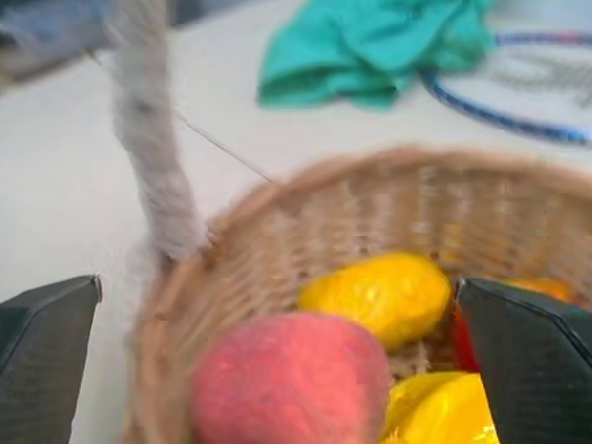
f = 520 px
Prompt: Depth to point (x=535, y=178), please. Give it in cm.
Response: 23.6 cm

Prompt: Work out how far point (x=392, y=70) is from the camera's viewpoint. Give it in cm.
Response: 48.3 cm

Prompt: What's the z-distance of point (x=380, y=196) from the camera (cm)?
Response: 24.2 cm

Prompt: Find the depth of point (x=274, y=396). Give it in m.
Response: 0.140 m

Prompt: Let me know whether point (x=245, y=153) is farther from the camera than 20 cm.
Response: yes

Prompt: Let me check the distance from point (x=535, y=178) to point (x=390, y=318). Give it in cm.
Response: 8.7 cm

